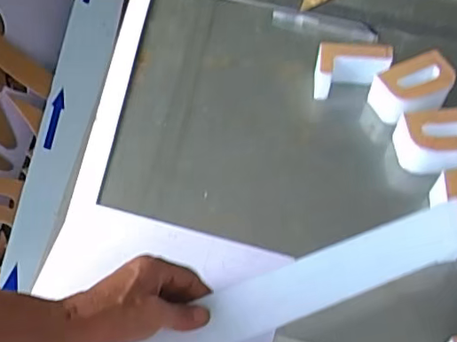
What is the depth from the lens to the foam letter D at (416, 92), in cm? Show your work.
Edge pixels: (368, 104), (454, 70)
True size across the line of sight ~ 10.7 cm
Size in the image = sqrt((454 - 368)**2 + (104 - 70)**2) = 92 px
Focal length ~ 540 px
Depth = focal length * true size / size in the image = 540 * 10.7 / 92 = 62.8 cm
